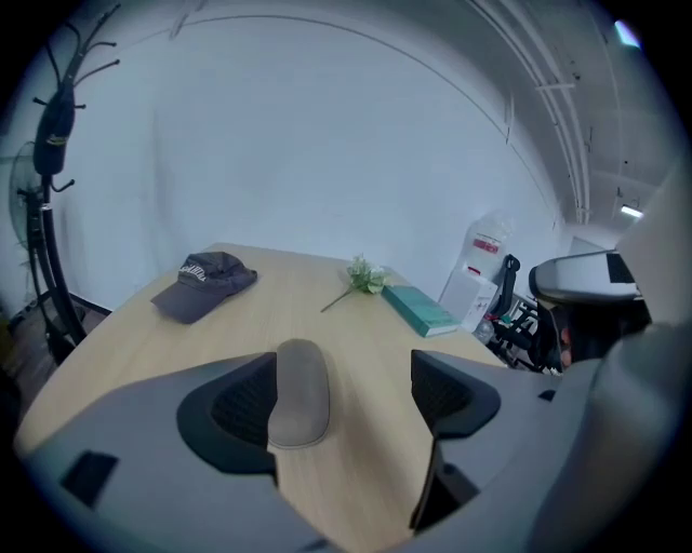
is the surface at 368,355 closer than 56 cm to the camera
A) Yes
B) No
A
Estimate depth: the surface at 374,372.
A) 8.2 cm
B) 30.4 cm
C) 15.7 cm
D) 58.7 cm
B
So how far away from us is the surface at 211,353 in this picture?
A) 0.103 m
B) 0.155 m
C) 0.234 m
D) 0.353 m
C
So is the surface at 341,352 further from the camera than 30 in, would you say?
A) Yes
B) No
B
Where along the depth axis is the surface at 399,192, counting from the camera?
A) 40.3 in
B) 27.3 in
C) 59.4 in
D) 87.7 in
A
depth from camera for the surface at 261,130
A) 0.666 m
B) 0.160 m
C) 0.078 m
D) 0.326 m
A
